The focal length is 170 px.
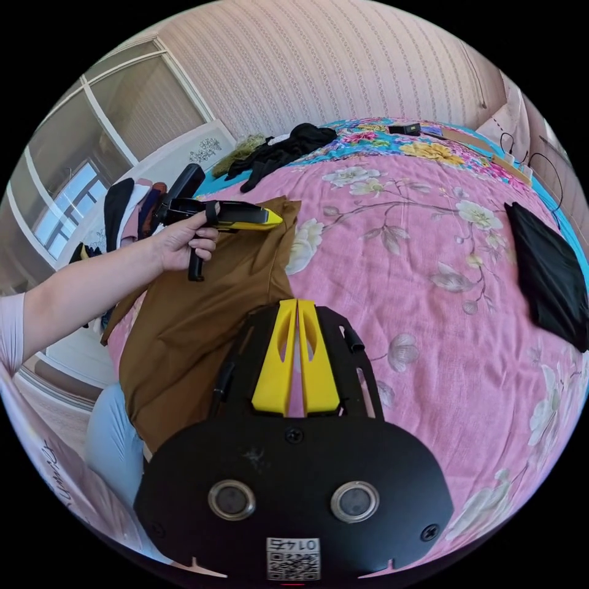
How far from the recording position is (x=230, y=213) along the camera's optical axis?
0.21 meters

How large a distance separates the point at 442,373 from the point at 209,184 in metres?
1.25

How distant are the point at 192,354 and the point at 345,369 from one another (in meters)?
0.23

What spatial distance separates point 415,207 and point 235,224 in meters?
0.27

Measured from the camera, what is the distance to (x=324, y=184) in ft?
1.02

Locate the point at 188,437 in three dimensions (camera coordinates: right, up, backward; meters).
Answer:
(-0.035, -0.046, -0.039)

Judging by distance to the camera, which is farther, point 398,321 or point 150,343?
point 150,343

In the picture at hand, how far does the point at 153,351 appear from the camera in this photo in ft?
0.82

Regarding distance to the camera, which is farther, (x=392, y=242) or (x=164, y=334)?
(x=164, y=334)

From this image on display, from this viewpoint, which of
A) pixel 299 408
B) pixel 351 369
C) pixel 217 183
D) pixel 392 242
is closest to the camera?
pixel 351 369

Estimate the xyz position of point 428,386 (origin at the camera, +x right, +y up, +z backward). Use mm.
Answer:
(111, -71, -106)

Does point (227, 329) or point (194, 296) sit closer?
point (227, 329)

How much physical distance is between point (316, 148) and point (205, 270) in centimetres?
61.4

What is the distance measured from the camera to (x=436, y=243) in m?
0.17

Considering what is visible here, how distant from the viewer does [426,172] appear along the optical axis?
0.790 feet

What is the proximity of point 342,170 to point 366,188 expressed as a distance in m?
0.12

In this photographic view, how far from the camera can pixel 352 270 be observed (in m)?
0.19

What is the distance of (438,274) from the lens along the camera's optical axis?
0.15m

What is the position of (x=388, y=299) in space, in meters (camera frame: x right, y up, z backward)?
(0.096, 0.001, -0.162)

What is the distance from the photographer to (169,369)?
0.22 metres

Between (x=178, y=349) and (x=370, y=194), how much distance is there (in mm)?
407

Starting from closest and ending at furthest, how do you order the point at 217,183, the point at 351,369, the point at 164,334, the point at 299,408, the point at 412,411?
1. the point at 351,369
2. the point at 412,411
3. the point at 299,408
4. the point at 164,334
5. the point at 217,183

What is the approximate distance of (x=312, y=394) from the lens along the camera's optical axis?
62 millimetres
